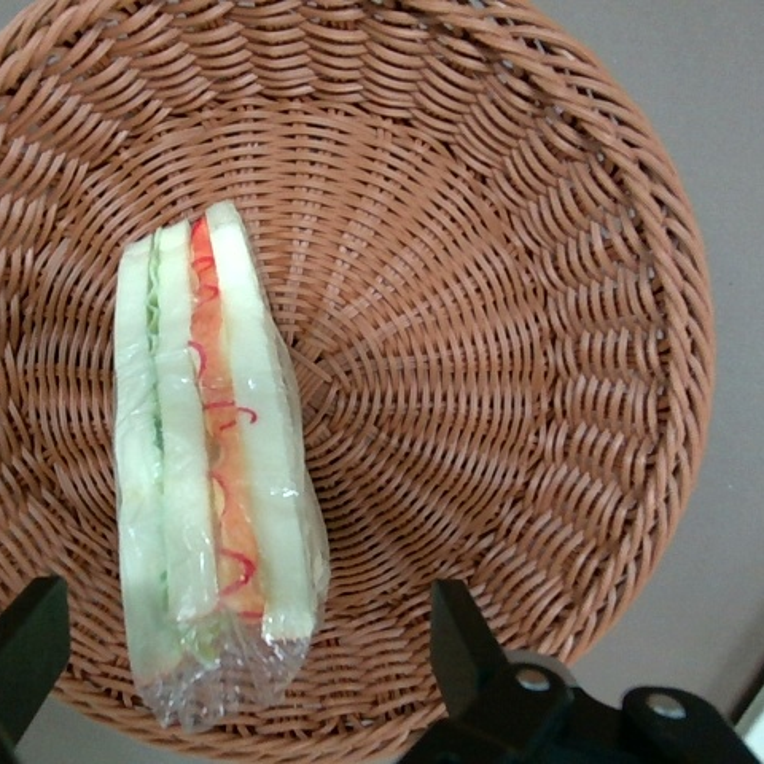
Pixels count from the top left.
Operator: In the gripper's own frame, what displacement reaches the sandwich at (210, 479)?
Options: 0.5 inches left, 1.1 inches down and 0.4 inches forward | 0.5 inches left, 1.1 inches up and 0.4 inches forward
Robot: 0.5 inches left, 1.1 inches up and 0.4 inches forward
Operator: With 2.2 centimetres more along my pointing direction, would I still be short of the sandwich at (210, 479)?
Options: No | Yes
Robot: No
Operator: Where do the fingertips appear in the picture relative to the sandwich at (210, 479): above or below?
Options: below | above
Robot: below
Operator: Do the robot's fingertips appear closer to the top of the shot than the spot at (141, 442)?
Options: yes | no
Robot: no
